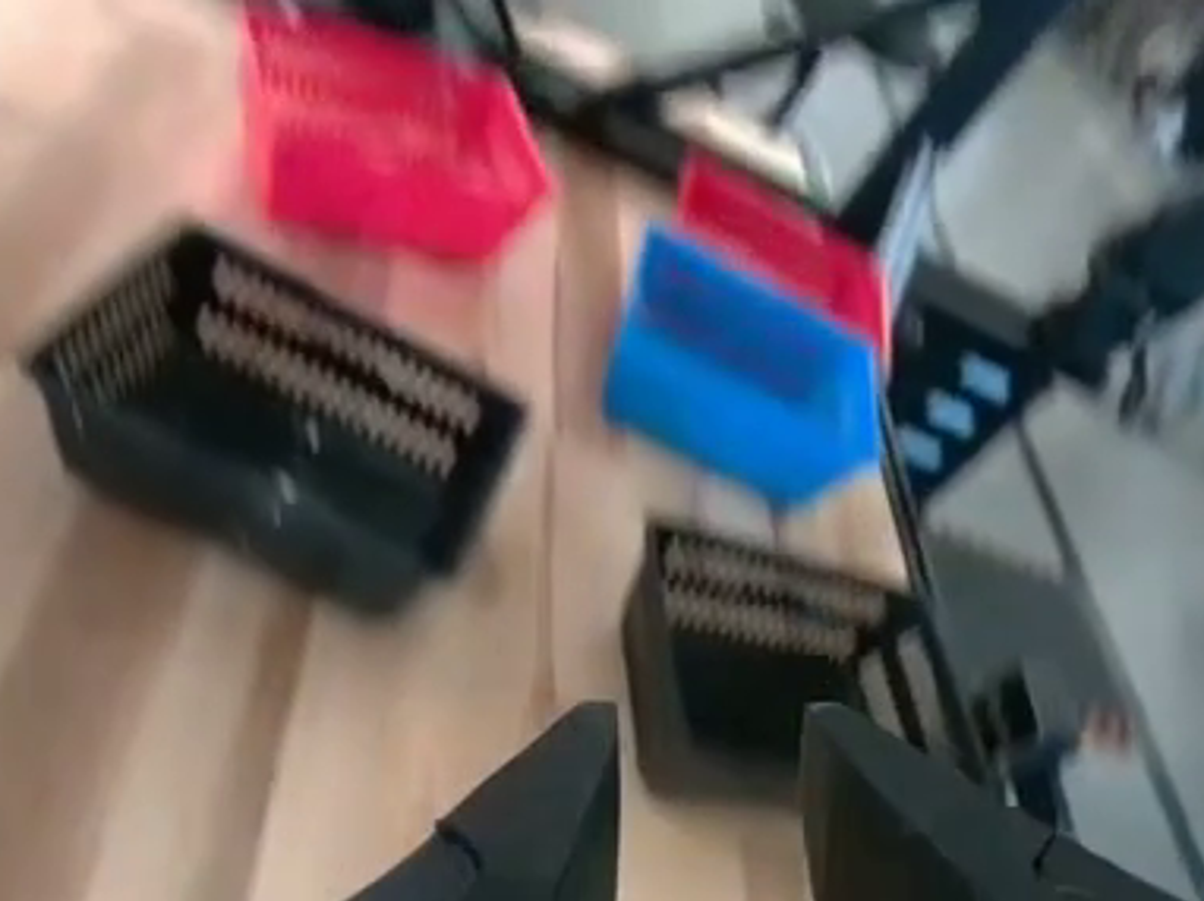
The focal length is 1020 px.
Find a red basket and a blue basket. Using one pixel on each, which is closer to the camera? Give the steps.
Red basket: pixel (357, 168), depth ≈ 49.8 cm
Blue basket: pixel (764, 367), depth ≈ 61.4 cm
Compare the depths: 49.8 < 61.4
Closer to the camera: red basket
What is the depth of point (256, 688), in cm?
35.5
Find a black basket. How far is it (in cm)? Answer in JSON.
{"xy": [260, 414], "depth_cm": 42.7}
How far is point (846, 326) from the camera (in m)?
0.654
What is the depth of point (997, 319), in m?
0.860
